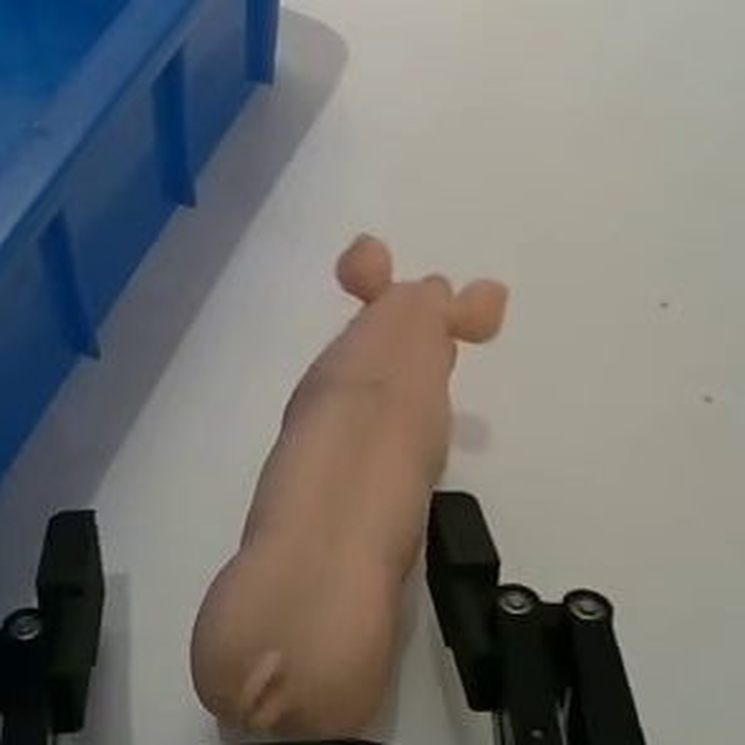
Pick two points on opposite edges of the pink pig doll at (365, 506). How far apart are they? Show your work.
Actual size ≈ 2.7 cm
Endpoints: (264, 470), (424, 527)
Apparent size = sqrt((424 - 264)^2 + (527 - 470)^2) = 170 px
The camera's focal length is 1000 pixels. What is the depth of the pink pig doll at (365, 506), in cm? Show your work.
Distance from the camera = focal length * actual size / apparent size = 1000 * 2.7 / 170 = 15.9 cm
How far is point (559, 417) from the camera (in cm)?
21.8
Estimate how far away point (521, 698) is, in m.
0.138
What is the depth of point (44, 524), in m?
0.203
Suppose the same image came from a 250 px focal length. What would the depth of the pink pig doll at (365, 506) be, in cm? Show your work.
Distance from the camera = focal length * actual size / apparent size = 250 * 2.7 / 170 = 4.0 cm
